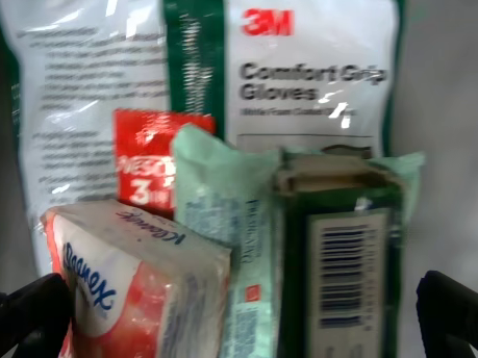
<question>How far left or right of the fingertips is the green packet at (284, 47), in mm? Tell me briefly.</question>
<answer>Close to 14 millimeters to the right.</answer>
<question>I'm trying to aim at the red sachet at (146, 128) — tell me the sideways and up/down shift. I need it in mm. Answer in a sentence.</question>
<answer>Adjust 33 millimeters to the left and 35 millimeters up.</answer>
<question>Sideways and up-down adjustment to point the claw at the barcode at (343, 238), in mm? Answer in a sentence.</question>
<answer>That's 22 millimeters to the right and 27 millimeters up.</answer>
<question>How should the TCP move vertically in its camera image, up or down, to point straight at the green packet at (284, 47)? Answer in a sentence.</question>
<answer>Go up.</answer>
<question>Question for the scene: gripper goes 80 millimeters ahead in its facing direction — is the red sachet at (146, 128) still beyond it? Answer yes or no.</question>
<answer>no</answer>
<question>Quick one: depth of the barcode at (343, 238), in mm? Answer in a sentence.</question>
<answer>It's roughly 72 millimeters from the lens.</answer>
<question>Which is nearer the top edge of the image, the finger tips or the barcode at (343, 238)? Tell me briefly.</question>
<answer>The barcode at (343, 238) is closer to the top edge than the finger tips.</answer>
